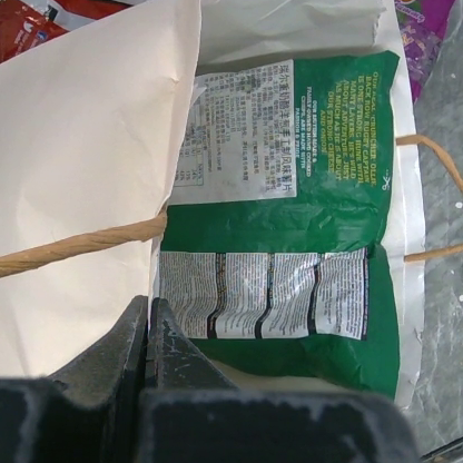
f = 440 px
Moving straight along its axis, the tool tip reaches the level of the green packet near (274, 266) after seventy-seven millimetres.
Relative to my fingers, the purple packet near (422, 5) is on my right.
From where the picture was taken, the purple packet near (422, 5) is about three hundred seventy-eight millimetres away.
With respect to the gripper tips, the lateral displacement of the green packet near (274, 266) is fifty-eight millimetres to the right.
